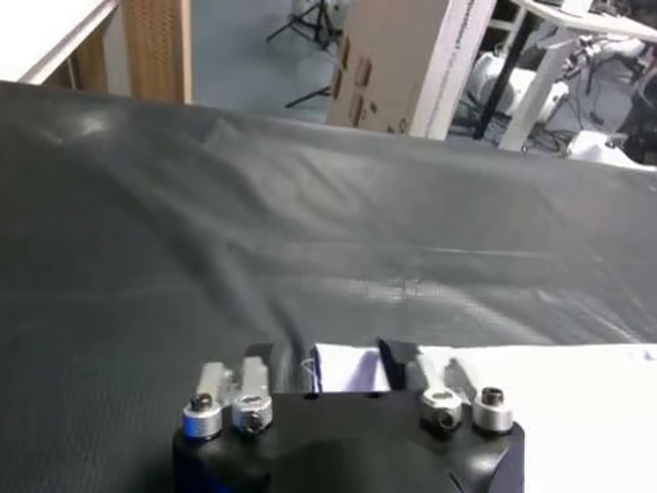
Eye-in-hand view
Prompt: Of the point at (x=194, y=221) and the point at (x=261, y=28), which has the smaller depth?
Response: Between the point at (x=194, y=221) and the point at (x=261, y=28), the lens is nearest to the point at (x=194, y=221).

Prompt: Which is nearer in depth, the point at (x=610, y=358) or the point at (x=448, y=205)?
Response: Weighing the point at (x=610, y=358) against the point at (x=448, y=205) for camera distance, the nearer is the point at (x=610, y=358).

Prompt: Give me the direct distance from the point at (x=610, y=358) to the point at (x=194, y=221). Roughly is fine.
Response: The point at (x=610, y=358) and the point at (x=194, y=221) sit about 24 cm from each other.

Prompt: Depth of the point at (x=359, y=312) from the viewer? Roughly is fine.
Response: From the viewpoint of this photo, the point at (x=359, y=312) is 23 cm away.

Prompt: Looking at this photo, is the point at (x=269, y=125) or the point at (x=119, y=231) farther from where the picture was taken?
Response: As for the point at (x=269, y=125) and the point at (x=119, y=231), the farther away is the point at (x=269, y=125).

